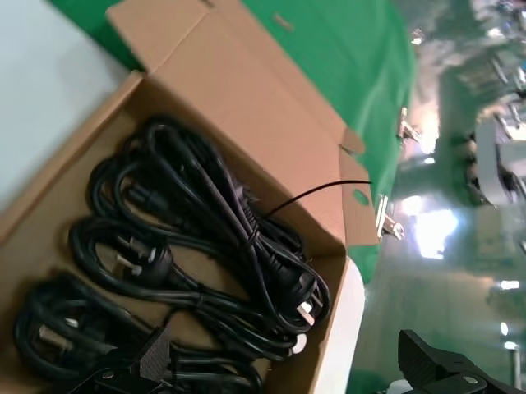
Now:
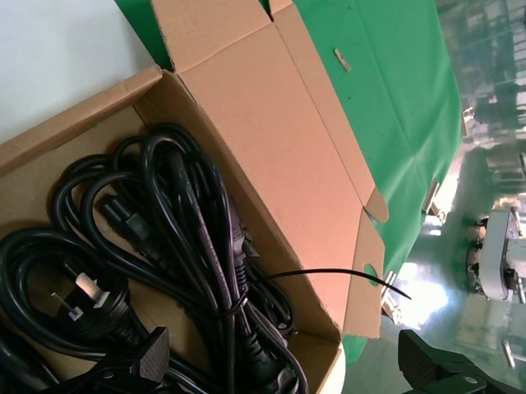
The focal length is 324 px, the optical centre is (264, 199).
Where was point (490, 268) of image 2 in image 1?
[488, 178]
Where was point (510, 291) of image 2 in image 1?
[514, 193]
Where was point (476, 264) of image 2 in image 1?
[474, 178]
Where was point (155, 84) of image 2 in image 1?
[138, 87]
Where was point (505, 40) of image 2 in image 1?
out of view
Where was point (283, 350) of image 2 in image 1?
[298, 263]
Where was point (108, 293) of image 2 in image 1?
[154, 248]
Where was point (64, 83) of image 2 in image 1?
[67, 107]
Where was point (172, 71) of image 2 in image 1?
[147, 72]
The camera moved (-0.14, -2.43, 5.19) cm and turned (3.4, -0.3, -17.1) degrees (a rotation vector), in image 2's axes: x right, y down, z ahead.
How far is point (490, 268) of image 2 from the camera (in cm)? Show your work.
Match in image 1: (488, 178)
Lens distortion: small
Without the rotation = (488, 178) rotated by (-3.4, 0.3, 17.1) degrees = (485, 264)
Disparity in x = 485 - 490 = -5 px, too small to triangulate
Depth ≈ 273.8 cm
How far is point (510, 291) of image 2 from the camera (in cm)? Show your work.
Match in image 1: (514, 193)
Lens distortion: small
Without the rotation = (514, 193) rotated by (-3.4, 0.3, 17.1) degrees = (506, 287)
Disparity in x = 506 - 510 = -4 px, too small to triangulate
Depth ≈ 277.6 cm
